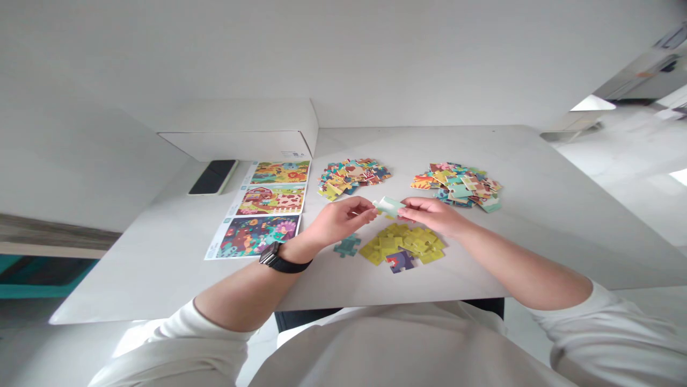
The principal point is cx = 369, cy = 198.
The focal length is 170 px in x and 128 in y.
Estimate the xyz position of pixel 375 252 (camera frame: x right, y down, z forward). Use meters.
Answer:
(0.013, 0.152, 0.357)

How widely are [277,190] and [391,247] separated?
0.356 metres

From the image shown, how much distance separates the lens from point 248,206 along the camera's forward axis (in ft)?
1.411

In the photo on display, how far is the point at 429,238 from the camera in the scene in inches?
14.62

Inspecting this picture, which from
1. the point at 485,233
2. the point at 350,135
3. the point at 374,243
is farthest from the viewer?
the point at 350,135

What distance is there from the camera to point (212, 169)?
53.9 cm

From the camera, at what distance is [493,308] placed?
0.442 m

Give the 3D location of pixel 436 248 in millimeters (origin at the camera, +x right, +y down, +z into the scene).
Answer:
(146, 142, 364)

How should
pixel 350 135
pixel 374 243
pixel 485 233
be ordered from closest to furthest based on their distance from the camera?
pixel 485 233
pixel 374 243
pixel 350 135

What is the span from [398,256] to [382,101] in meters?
0.687

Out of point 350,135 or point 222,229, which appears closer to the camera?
point 222,229

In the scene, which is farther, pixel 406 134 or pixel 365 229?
pixel 406 134

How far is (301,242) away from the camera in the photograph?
0.267 m

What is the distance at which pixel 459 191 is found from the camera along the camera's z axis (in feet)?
1.435

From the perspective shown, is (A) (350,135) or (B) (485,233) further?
(A) (350,135)

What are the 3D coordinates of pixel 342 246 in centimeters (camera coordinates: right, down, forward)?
(-5.7, 13.8, 36.6)

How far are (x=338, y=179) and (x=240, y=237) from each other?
28.4 centimetres

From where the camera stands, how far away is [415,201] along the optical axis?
1.054 feet

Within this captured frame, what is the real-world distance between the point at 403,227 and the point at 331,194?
212 mm

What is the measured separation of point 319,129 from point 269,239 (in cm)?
54.8

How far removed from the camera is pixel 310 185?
1.549 ft

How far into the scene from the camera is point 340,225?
276mm

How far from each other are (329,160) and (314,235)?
1.161 ft
